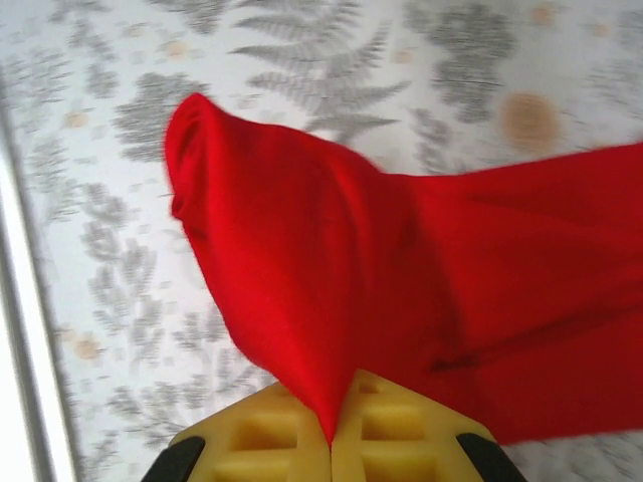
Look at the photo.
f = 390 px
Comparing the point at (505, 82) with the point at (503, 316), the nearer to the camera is the point at (503, 316).
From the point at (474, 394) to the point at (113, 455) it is 198 mm.
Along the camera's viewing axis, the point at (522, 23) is 262 mm out.
